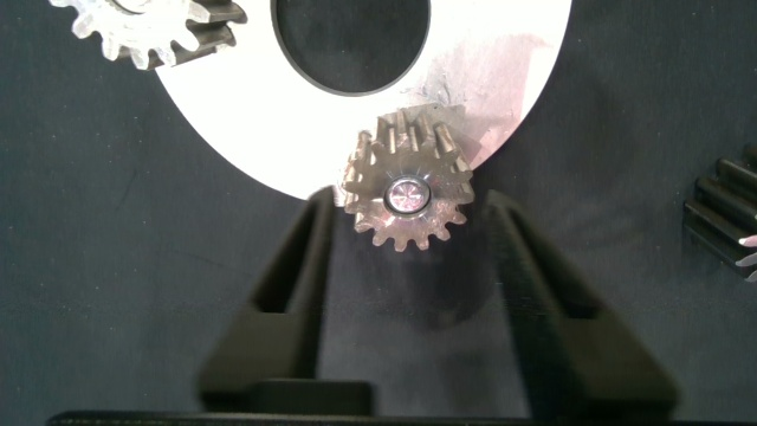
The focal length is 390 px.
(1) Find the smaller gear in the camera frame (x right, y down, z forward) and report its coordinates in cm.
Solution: [0.8, -0.5, 11.1]
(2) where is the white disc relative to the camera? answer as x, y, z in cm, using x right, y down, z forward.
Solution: [-5.2, -3.0, 14.1]
